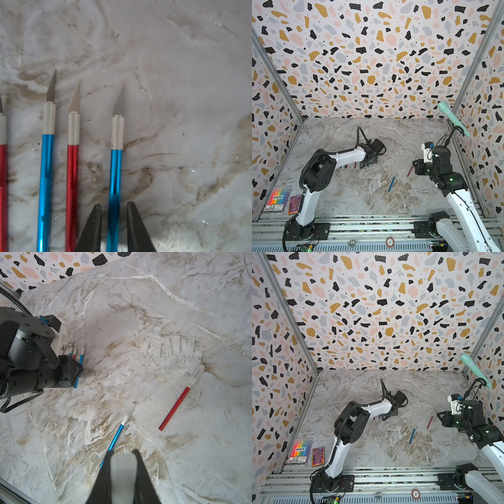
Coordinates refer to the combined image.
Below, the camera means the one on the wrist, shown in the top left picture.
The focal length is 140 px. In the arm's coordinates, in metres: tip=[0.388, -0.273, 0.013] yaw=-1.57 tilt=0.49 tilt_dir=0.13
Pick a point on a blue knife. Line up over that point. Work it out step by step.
Blue knife: at (117, 166)
Going straight down, the gripper lands at: (112, 211)
Error right in the image ≈ 0.004 m
Error up in the image ≈ 0.028 m
Image right, in the arm's axes = (cos(yaw), sin(yaw)) = (cos(-1.57), sin(-1.57)) = (0.001, -1.000)
Image up, in the arm's axes = (-sin(yaw), cos(yaw)) = (1.000, 0.001)
Move = error right * image right + error up * image up = 0.004 * (0.001, -1.000) + 0.028 * (1.000, 0.001) = (0.028, -0.004) m
Target = tip + move = (0.388, -0.273) + (0.028, -0.004) = (0.416, -0.277) m
Distance to move = sqrt(0.028^2 + (-0.004)^2) = 0.028 m
Lined up already (within 0.02 m)? 0.028 >= 0.02, so no
